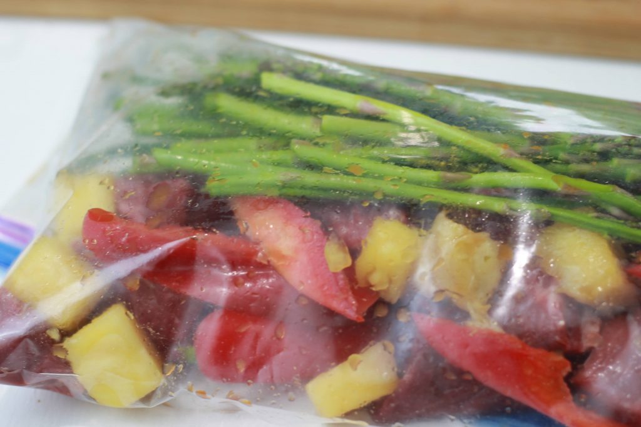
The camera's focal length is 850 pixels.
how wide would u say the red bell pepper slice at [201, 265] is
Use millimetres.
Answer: 24 millimetres
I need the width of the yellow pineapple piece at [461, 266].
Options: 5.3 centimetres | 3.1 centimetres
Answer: 3.1 centimetres
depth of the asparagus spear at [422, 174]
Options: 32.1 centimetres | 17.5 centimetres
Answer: 32.1 centimetres
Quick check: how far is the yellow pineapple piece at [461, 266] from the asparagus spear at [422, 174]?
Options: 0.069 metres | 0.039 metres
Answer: 0.039 metres
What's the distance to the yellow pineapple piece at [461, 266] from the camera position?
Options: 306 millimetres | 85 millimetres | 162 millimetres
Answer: 306 millimetres
